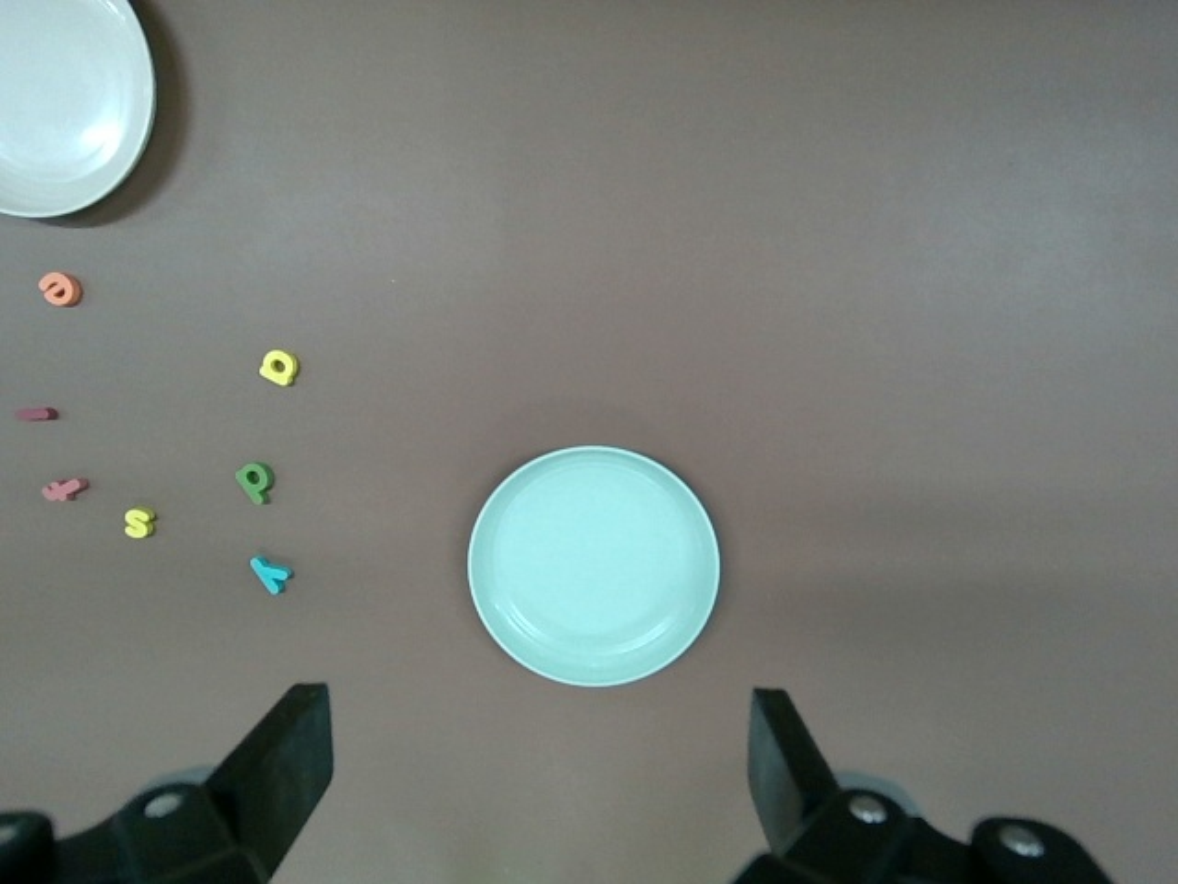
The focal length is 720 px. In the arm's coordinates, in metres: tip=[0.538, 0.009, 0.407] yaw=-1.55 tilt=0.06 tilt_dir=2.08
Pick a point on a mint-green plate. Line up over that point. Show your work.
Mint-green plate: at (595, 553)
Spot straight below the gripper: (599, 451)
Gap right in the image ≈ -0.005 m
Gap up in the image ≈ -0.088 m
Image right, in the arm's axes = (cos(yaw), sin(yaw)) = (cos(-1.55), sin(-1.55)) = (0.021, -1.000)
Image up, in the arm's axes = (-sin(yaw), cos(yaw)) = (1.000, 0.021)
Move = gap right * image right + gap up * image up = -0.005 * (0.021, -1.000) + (-0.088) * (1.000, 0.021) = (-0.088, 0.003) m
New position = tip + move = (0.538, 0.009) + (-0.088, 0.003) = (0.450, 0.012) m
Distance to move = sqrt((-0.088)^2 + 0.003^2) = 0.088 m
Lined up before the move (within 0.02 m)? 0.088 >= 0.02, so no
